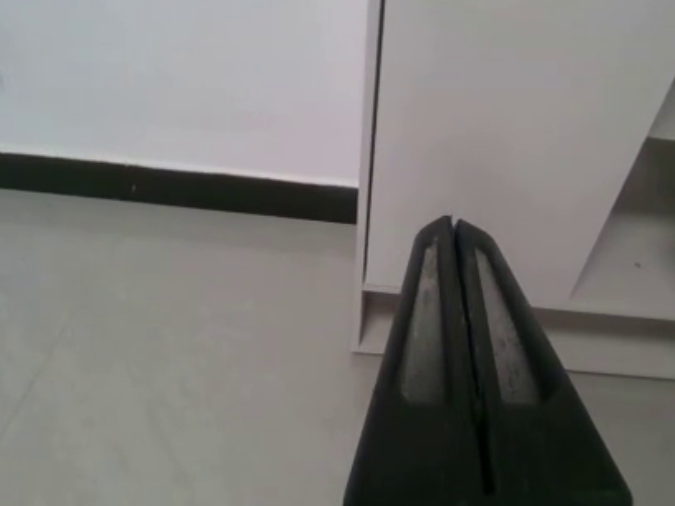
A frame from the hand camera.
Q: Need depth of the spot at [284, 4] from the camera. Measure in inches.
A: About 21.4 inches.
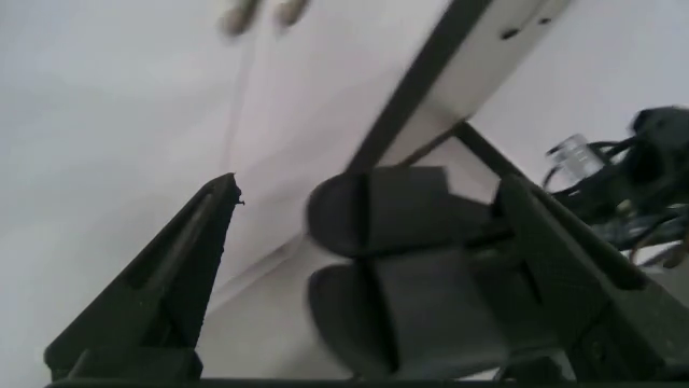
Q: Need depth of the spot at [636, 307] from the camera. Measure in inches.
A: About 2.8 inches.
